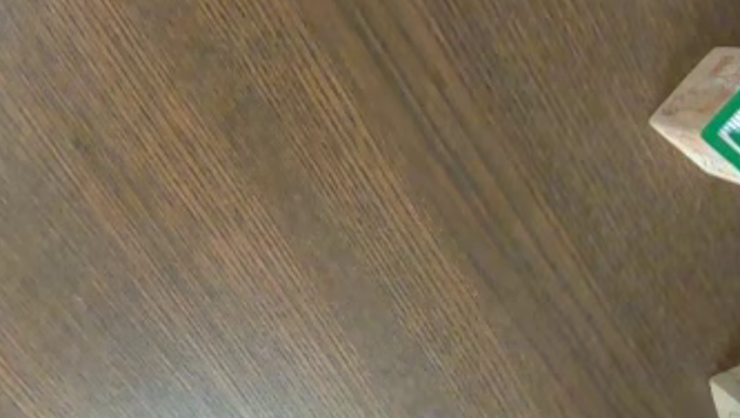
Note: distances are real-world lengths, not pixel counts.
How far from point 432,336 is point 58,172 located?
0.481ft

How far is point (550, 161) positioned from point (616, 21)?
48 millimetres

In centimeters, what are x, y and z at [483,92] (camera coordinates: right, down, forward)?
(3.6, -3.8, 25.2)

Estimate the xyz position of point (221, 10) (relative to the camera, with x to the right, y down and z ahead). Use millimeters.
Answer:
(-49, -64, 235)

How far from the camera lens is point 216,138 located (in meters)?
0.244

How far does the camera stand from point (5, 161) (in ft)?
0.775

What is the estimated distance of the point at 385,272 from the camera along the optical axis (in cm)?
26.2

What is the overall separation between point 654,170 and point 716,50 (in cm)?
4.1

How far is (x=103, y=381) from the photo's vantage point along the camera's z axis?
0.259m

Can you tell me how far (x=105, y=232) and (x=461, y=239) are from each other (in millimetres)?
126

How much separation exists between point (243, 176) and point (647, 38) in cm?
13.9

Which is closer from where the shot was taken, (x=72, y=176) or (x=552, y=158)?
(x=72, y=176)

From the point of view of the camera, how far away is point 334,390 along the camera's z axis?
10.67 inches

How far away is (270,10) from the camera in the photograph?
237 millimetres

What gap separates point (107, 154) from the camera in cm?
24.1

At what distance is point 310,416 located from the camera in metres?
0.272

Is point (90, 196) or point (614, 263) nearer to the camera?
point (90, 196)

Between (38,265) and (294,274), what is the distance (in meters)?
0.093

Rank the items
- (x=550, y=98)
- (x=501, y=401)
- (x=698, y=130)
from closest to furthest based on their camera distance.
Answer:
(x=698, y=130), (x=550, y=98), (x=501, y=401)

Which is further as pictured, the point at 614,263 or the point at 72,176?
the point at 614,263

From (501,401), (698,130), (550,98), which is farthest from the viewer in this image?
(501,401)

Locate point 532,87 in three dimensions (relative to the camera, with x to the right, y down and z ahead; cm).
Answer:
(5.2, -3.9, 25.4)

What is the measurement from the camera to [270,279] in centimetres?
25.8
